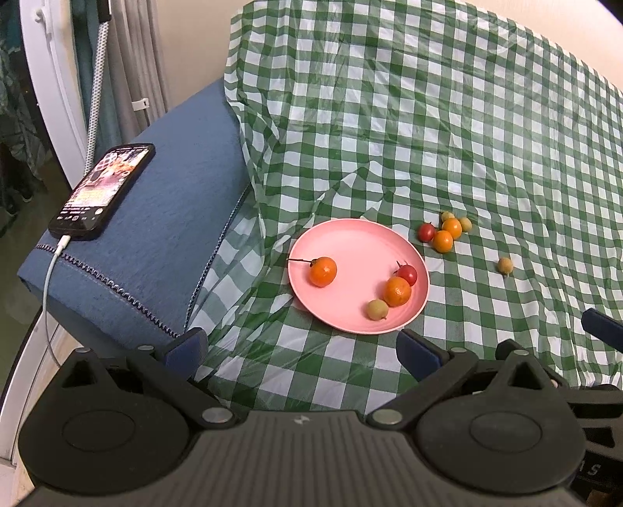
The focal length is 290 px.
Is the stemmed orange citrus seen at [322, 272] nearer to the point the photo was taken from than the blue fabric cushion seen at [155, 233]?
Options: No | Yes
No

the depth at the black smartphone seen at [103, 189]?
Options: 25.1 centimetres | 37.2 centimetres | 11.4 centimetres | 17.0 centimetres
25.1 centimetres

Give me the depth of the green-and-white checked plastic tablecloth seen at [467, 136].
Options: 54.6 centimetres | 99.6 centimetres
54.6 centimetres

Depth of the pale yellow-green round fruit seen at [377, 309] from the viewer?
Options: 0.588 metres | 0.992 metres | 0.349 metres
0.349 metres

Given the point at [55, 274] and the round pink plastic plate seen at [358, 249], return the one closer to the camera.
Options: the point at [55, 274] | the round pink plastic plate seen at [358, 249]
the point at [55, 274]

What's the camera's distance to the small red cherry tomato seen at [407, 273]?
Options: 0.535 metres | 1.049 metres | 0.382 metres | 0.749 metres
0.382 metres

